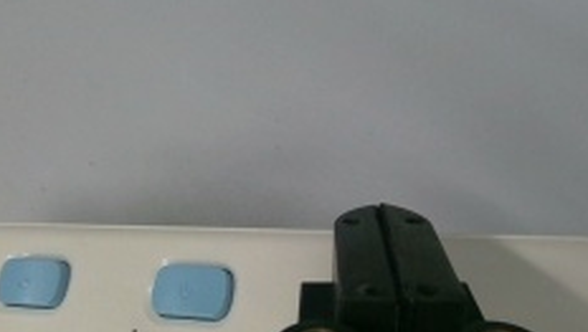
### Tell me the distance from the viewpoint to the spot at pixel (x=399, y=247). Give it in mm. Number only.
86

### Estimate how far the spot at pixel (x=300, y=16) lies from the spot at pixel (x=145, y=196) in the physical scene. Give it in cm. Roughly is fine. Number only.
7

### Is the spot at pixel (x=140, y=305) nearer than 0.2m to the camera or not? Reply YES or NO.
YES

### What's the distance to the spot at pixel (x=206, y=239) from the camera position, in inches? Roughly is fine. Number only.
5

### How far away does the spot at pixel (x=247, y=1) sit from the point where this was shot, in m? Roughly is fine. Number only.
0.19

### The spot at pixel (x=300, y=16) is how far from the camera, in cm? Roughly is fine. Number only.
18

